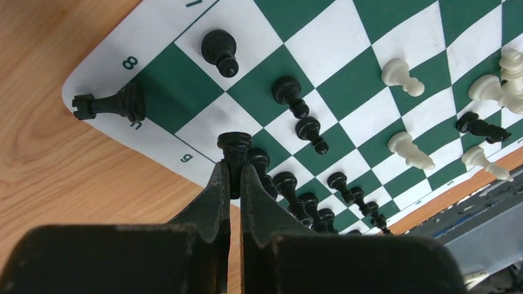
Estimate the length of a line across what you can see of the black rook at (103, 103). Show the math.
True span ≈ 2.9 cm
Edge pixels: (72, 103), (144, 103)
Span in the image = 144 - 72 = 72 px
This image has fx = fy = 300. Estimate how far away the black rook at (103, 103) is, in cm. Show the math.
Depth = focal length · true span / span in the image = 300 · 2.9 / 72 = 12.1 cm
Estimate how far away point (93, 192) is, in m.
0.171
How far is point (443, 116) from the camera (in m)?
0.221
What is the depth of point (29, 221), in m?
0.171
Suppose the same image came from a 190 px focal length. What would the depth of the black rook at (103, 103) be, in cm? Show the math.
Depth = focal length · true span / span in the image = 190 · 2.9 / 72 = 7.7 cm
